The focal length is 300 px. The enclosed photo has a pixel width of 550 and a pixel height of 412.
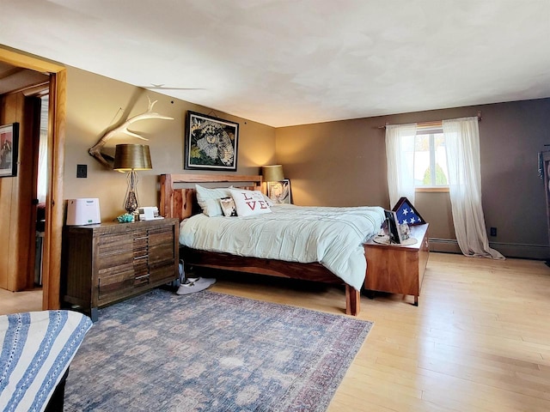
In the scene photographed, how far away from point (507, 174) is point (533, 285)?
190 cm

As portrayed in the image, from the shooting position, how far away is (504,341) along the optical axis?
80.7 inches

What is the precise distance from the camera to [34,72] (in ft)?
10.0

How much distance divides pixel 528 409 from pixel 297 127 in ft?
17.0

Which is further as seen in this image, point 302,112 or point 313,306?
point 302,112

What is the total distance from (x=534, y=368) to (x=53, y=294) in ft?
11.8

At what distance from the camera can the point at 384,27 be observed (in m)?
2.25

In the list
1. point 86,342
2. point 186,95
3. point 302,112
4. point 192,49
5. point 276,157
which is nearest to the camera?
point 86,342

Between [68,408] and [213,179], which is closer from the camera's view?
[68,408]

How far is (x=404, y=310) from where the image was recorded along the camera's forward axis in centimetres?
261

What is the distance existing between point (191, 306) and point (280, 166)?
135 inches

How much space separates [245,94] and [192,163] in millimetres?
1157

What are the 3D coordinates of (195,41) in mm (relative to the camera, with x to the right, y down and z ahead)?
(-644, -1333, 2436)

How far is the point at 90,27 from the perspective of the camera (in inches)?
85.7

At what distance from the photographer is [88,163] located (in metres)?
2.96

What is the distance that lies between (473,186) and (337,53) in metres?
3.17

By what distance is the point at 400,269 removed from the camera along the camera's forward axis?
2662mm

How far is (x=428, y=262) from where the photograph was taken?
13.9 feet

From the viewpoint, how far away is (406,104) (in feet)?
14.5

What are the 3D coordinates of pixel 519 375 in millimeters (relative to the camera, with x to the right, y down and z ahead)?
(1363, 946, 1676)

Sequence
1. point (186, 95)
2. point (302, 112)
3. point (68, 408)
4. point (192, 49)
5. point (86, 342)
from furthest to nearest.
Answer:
point (302, 112) → point (186, 95) → point (192, 49) → point (86, 342) → point (68, 408)

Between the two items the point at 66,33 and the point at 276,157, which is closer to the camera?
the point at 66,33

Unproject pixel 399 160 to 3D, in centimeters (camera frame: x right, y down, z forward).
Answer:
(204, -74, 493)
